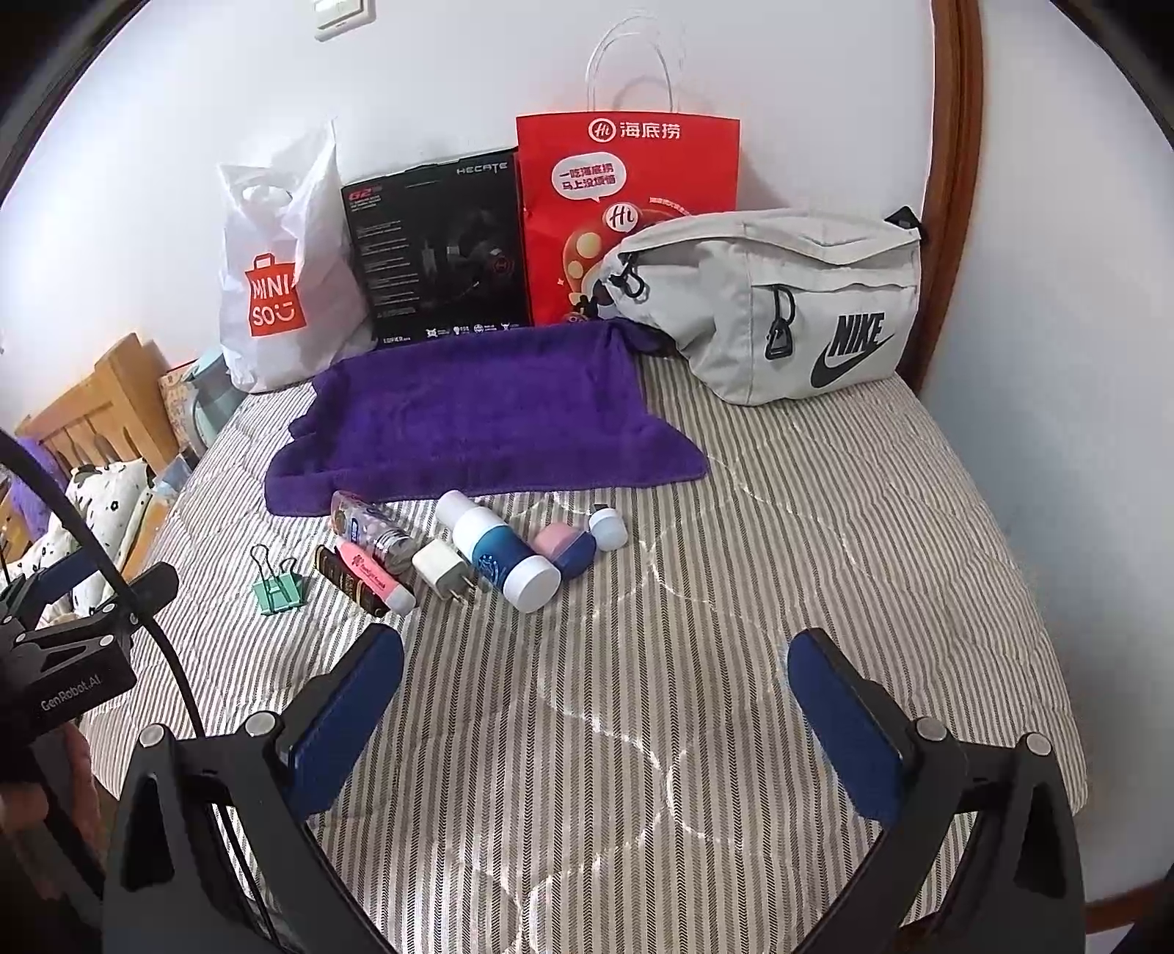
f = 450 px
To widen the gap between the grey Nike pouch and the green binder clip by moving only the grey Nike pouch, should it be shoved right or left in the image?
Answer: right
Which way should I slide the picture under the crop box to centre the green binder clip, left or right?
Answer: right
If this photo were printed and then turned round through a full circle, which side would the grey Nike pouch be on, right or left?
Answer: right
